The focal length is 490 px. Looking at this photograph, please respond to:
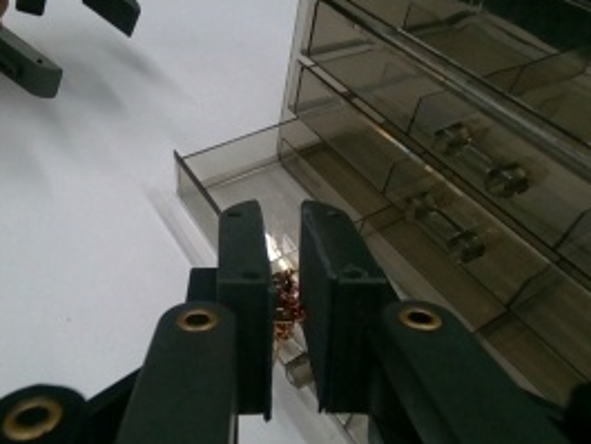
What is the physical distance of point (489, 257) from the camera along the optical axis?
0.195 meters

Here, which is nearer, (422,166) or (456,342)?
(456,342)

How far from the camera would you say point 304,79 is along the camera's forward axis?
9.78 inches

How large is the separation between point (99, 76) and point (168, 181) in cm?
12.3

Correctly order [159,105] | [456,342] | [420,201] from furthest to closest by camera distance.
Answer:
[159,105]
[420,201]
[456,342]

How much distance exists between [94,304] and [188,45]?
0.812 ft

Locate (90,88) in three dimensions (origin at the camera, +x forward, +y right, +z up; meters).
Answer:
(0.321, -0.143, 0.093)

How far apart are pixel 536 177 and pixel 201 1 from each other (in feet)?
1.215

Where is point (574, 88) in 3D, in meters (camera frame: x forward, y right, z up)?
(0.272, 0.147, 0.071)

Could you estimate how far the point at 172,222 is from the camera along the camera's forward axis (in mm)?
249

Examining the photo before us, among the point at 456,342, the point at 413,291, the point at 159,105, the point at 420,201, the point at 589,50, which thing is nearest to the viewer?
the point at 456,342

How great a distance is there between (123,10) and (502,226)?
0.844 feet

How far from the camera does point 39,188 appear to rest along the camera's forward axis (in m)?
0.250

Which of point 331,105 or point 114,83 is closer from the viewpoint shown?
point 331,105

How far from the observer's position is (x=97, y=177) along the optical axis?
0.863 feet

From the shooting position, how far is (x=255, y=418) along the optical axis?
188 millimetres

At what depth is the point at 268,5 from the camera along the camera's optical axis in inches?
17.64

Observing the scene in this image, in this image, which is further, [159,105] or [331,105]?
[159,105]

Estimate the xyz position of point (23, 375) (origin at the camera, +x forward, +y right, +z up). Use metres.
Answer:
(0.182, -0.107, -0.061)

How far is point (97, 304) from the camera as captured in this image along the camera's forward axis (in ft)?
0.685

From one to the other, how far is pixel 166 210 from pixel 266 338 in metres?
0.190

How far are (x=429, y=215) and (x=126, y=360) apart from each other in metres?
0.137

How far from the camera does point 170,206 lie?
0.843ft
